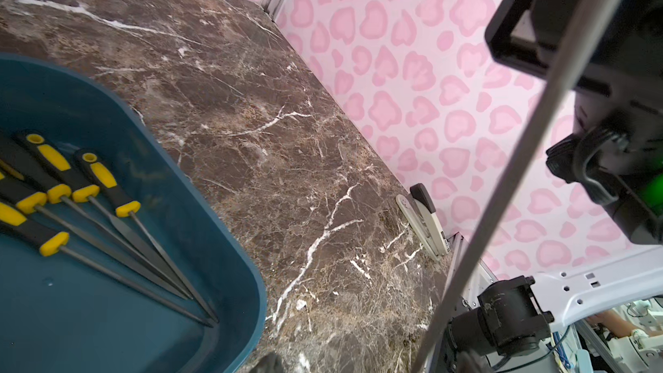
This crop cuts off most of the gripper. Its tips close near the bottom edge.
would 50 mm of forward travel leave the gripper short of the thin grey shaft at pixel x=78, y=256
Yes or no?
yes
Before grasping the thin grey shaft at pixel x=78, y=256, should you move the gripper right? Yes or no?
no
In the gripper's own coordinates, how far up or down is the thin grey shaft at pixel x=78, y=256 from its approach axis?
26 mm down
